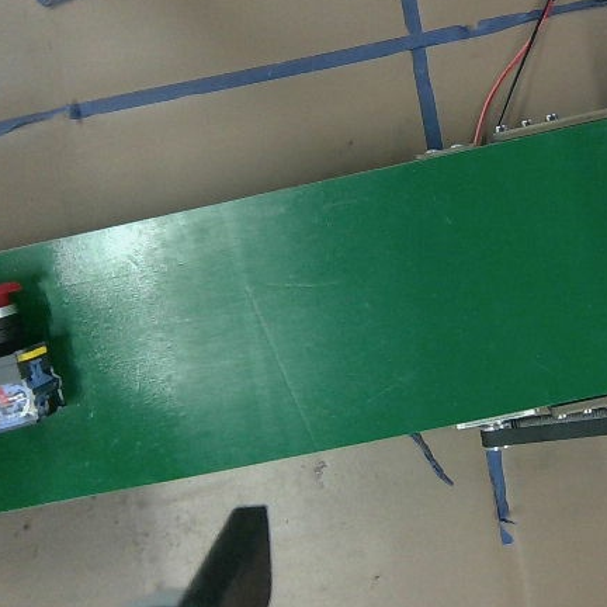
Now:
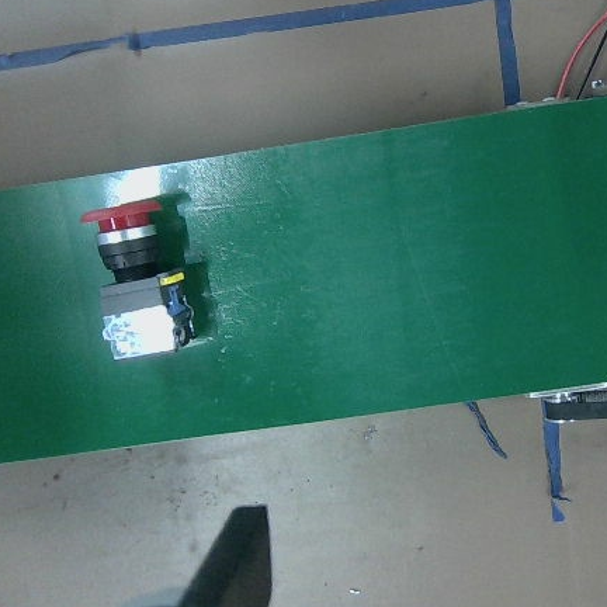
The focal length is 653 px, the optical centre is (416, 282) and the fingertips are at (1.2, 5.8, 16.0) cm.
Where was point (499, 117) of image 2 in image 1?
[401, 169]
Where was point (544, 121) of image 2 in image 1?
[445, 170]
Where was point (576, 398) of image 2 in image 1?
[509, 425]
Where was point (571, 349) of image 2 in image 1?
[490, 381]
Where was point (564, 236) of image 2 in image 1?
[473, 278]
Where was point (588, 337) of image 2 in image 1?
[505, 369]
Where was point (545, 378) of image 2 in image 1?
[469, 410]
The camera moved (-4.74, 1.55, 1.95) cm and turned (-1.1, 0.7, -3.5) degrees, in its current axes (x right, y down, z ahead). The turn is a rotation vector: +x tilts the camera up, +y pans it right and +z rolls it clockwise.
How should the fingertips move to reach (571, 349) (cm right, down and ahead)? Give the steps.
Same point in image 1: (490, 381)
Lens distortion: small
Corrected for the turn = (490, 381) rotated by (1.1, -0.7, 3.5) degrees = (476, 372)
Shift in x = 476 - 571 = -95 px
Pixels from centre = 476 - 416 = 60 px
Depth = (focal length × move right - pixels from centre × move ahead) / shift = (653 × (-4.74) - 60 × 1.95) / (-95) = (-3095.22 - 117) / (-95) = -3212.22 / (-95) = 33.8 cm
Right of the camera = (x - centre x) × depth / focal length = (571 - 416) × 33.8 / 653 = 8.0 cm
Down from the camera = (y - centre y) × depth / focal length = (349 - 282) × 33.8 / 653 = 3.5 cm
From the fingertips = (right, down, depth) - fingertips = (8.0, 3.5, 33.8) - (1.2, 5.8, 16.0) = (6.8, -2.3, 17.8) cm
Between the fingers? no
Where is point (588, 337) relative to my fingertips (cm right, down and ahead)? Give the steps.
Same point in image 1: (505, 369)
Lens distortion: small
Corrected for the turn = (505, 369) rotated by (1.1, -0.7, 3.5) degrees = (492, 361)
Shift in x = 492 - 588 = -96 px
Pixels from centre = 492 - 416 = 76 px
Depth = (focal length × move right - pixels from centre × move ahead) / shift = (653 × (-4.74) - 76 × 1.95) / (-96) = (-3095.22 - 148.2) / (-96) = -3243.42 / (-96) = 33.8 cm
Right of the camera = (x - centre x) × depth / focal length = (588 - 416) × 33.8 / 653 = 8.9 cm
Down from the camera = (y - centre y) × depth / focal length = (337 - 282) × 33.8 / 653 = 2.8 cm
From the fingertips = (right, down, depth) - fingertips = (8.9, 2.8, 33.8) - (1.2, 5.8, 16.0) = (7.7, -3.0, 17.8) cm
Between the fingers? no
